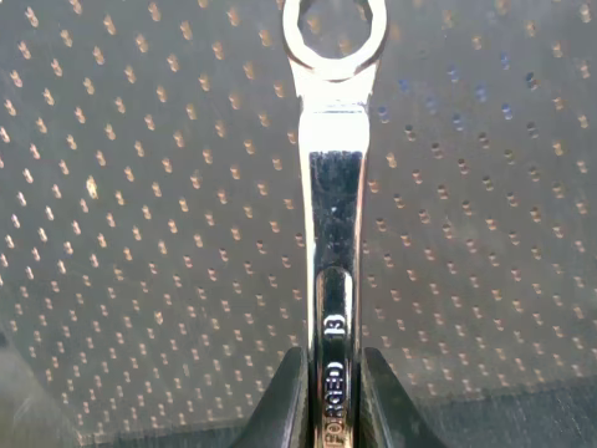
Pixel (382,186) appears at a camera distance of 23.5 cm.
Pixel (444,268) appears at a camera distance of 25.4 cm.
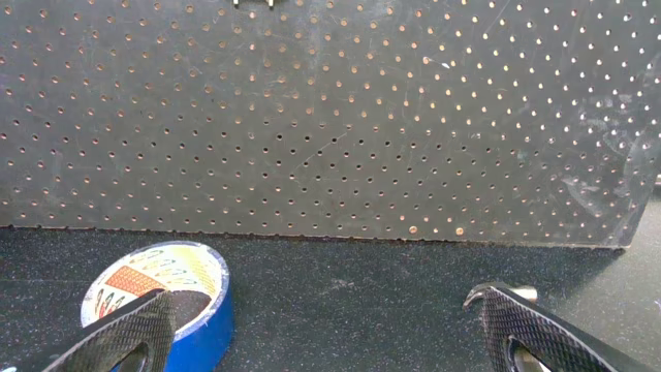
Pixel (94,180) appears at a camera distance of 32.0 cm.
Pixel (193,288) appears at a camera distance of 28.2 cm.
